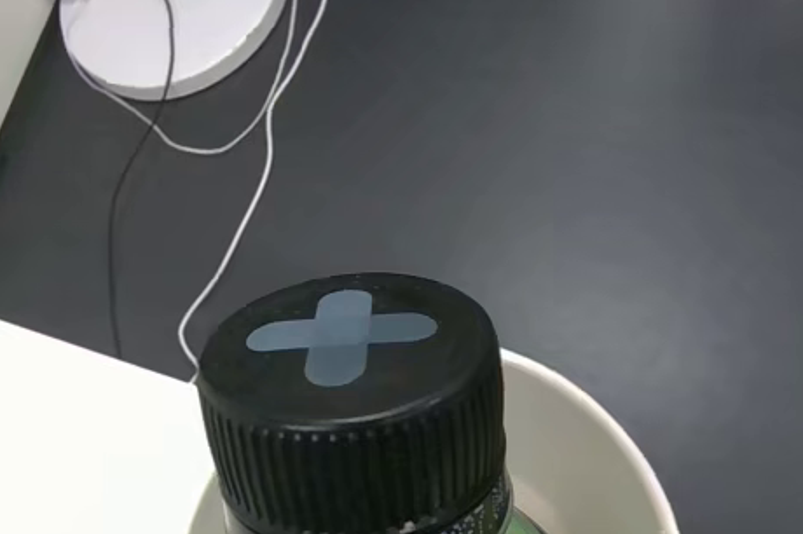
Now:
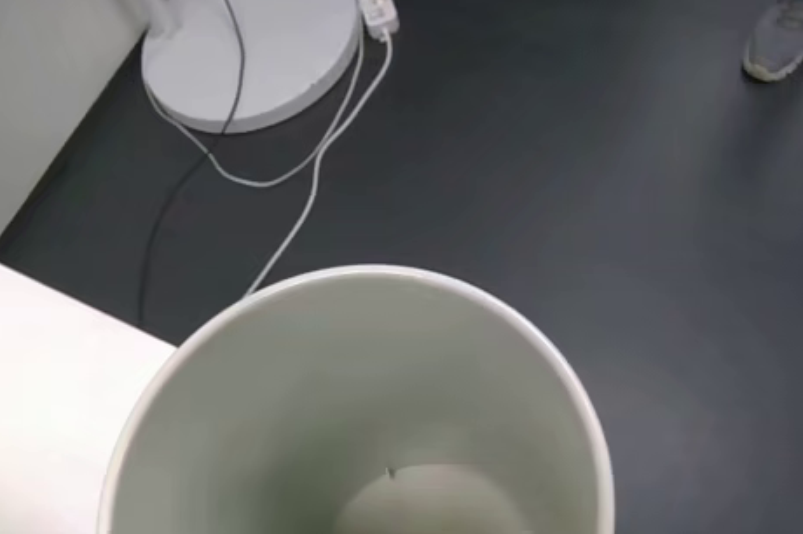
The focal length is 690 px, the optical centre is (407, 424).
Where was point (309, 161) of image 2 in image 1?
[260, 118]
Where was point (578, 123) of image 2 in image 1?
[535, 38]
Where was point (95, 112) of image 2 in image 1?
[24, 94]
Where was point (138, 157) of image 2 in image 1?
[80, 139]
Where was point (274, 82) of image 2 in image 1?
[209, 37]
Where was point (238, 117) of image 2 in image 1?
[177, 80]
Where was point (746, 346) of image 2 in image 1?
[734, 256]
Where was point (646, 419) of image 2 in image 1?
[643, 345]
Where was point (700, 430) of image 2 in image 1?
[698, 348]
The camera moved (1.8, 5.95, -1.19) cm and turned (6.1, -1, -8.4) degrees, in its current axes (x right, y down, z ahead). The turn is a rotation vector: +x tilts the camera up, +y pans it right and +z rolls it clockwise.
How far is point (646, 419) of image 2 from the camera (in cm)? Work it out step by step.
In image 1: (643, 345)
Lens distortion: small
Without the rotation = (643, 345) rotated by (-6.1, 1, 8.4) degrees = (659, 454)
Disparity in y = 454 - 419 = 35 px
Pixels from centre = 454 - 424 = 30 px
Depth = (focal length * move down - pixels from centre * move ahead) / disparity = (690 * 5.95 - 30 * (-1.19)) / 35 = (4105.5 - (-35.7)) / 35 = 4141.2 / 35 = 118.3 cm
